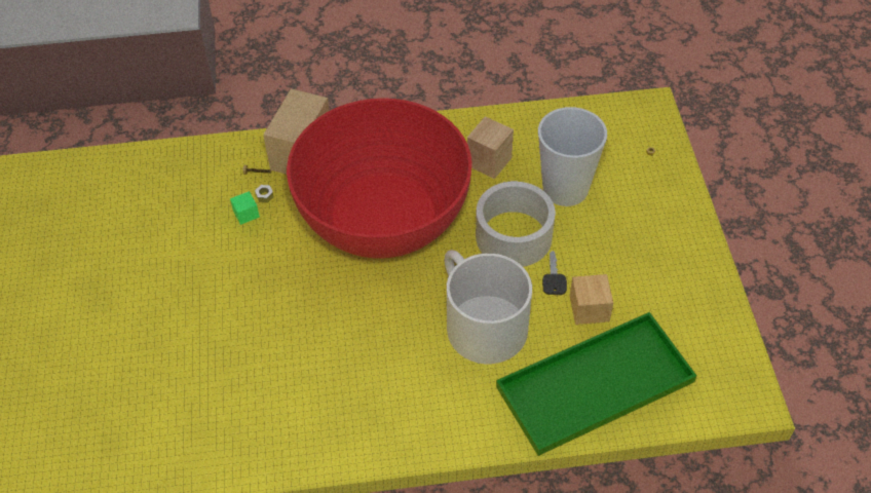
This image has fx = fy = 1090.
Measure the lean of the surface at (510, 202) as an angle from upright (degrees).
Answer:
0
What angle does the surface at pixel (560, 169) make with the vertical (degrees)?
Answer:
7
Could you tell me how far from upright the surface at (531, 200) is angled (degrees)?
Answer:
0
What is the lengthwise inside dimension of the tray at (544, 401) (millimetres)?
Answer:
188
